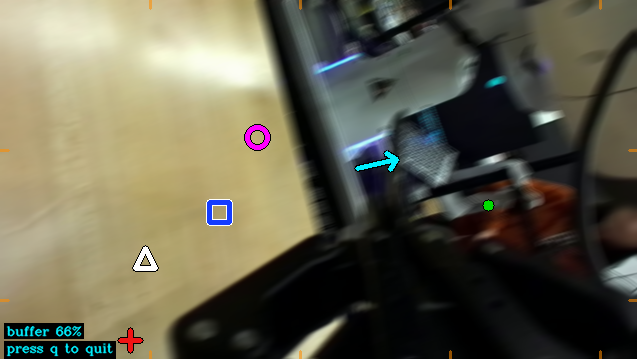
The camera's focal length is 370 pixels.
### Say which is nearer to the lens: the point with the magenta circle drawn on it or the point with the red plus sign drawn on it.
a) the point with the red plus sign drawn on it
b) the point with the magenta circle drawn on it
a

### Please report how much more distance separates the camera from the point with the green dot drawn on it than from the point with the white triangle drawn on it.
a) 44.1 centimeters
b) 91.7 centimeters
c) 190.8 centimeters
b

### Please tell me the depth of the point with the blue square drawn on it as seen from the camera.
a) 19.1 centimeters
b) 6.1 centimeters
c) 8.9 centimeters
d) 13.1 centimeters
a

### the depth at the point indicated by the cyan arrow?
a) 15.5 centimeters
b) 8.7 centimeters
a

